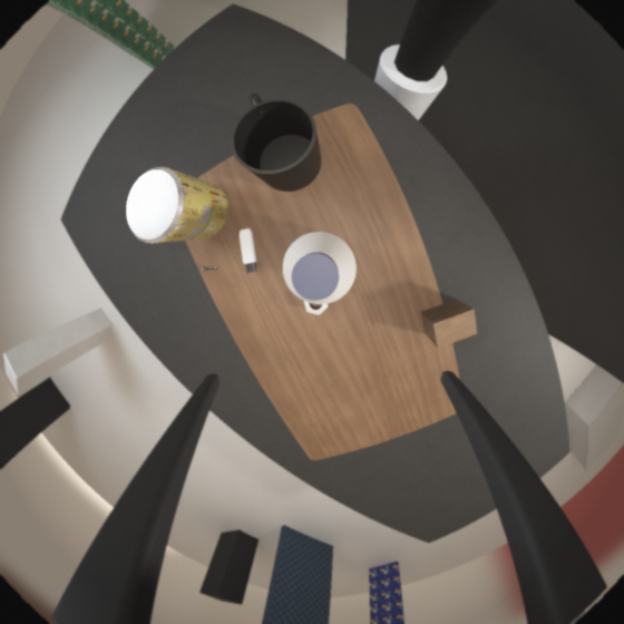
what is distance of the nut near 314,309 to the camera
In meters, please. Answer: about 0.306m
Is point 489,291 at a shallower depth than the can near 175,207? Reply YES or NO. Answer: NO
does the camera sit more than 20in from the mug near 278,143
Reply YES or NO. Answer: NO
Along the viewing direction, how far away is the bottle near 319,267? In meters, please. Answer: about 0.154m
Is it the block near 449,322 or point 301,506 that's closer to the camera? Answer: the block near 449,322
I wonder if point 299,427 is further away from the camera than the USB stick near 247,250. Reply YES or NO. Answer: YES
